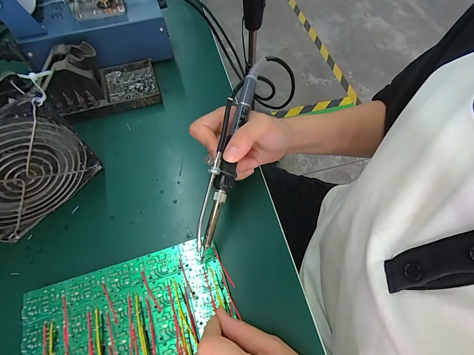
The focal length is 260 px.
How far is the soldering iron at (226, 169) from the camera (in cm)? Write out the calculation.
Opposite edges: (254, 63), (201, 261)
Physical span parallel to the image plane ≈ 19.5 cm
Span in pixels = sqrt((254 - 201)^2 + (261 - 63)^2) = 205 px
Depth = focal length * physical span / span in pixels = 260 * 19.5 / 205 = 24.7 cm
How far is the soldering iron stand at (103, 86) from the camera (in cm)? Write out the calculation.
Opposite edges: (43, 84), (158, 84)
Physical span parallel to the image plane ≈ 15.0 cm
Span in pixels = 158 - 43 = 115 px
Depth = focal length * physical span / span in pixels = 260 * 15.0 / 115 = 33.9 cm
